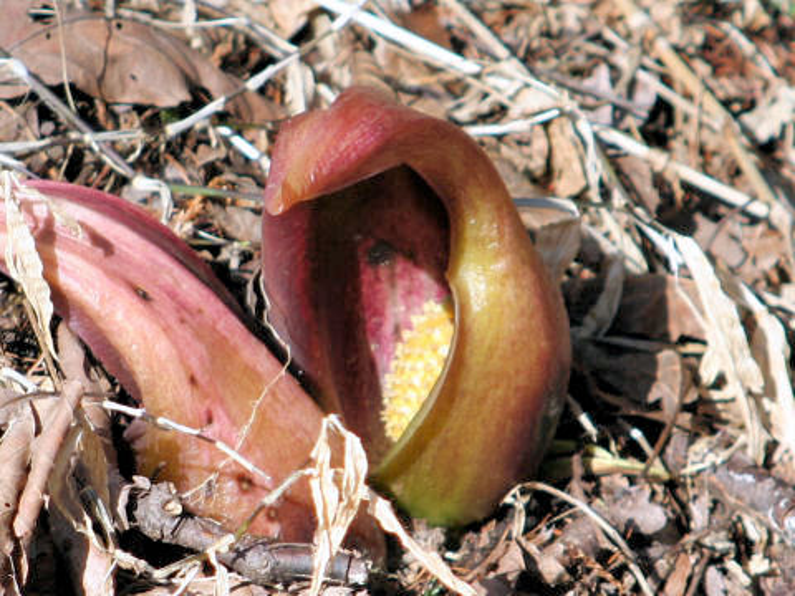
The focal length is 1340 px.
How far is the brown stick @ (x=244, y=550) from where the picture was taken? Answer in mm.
304mm or so.
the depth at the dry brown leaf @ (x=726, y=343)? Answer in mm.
Roughly 369mm.
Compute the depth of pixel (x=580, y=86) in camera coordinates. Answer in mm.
Approximately 483mm.
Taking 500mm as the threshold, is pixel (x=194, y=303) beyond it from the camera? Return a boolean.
False
